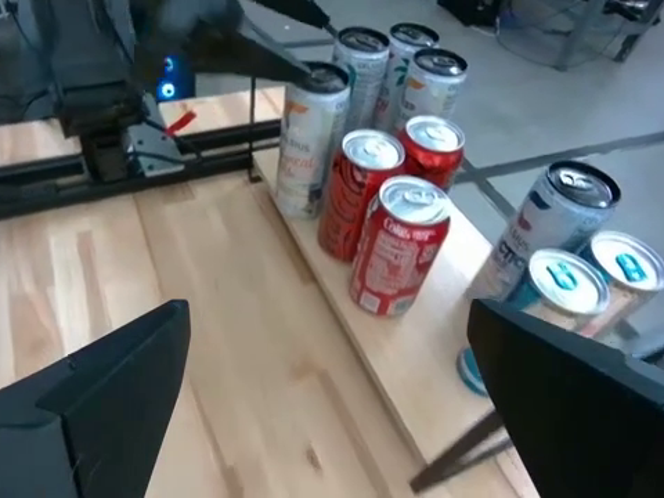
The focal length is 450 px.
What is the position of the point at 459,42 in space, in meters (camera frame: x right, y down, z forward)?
(0.840, -1.368, 3.027)

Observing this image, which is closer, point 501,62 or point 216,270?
point 216,270

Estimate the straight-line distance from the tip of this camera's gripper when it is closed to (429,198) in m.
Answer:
0.26

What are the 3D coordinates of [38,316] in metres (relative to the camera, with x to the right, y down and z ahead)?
(-0.285, 0.065, 0.414)

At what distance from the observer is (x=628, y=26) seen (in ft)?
9.97

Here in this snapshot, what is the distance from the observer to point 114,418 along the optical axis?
6.8 cm

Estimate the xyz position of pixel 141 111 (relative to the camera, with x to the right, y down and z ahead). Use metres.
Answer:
(-0.214, -0.154, 0.487)

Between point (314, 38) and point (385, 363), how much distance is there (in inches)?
108.24

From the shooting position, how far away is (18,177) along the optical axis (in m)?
0.50

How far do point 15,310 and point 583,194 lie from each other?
504mm

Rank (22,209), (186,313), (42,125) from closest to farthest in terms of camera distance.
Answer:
(186,313) < (22,209) < (42,125)

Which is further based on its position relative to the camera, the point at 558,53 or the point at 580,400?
the point at 558,53

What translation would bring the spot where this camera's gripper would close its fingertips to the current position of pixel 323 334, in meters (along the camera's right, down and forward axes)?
(-0.012, 0.068, 0.346)

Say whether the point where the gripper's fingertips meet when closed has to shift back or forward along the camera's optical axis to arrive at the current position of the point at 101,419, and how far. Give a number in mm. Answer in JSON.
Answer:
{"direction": "back", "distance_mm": 45}

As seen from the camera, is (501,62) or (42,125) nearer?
(42,125)

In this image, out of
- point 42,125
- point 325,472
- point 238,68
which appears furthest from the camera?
point 42,125

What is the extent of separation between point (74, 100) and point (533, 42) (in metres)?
3.35

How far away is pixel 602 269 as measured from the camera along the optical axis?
323 mm

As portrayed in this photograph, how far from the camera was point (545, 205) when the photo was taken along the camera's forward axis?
0.35 meters

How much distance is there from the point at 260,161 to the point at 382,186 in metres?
0.24

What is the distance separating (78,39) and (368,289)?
0.37 metres

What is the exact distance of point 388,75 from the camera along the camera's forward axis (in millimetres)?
491

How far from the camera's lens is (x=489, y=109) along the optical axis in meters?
2.49

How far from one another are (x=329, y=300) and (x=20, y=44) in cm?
249.1

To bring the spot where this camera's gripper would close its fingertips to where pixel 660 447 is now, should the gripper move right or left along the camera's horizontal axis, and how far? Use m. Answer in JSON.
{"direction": "right", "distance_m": 0.041}

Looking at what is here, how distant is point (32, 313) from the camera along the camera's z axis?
1.362ft

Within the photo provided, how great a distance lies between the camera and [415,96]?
0.45 metres
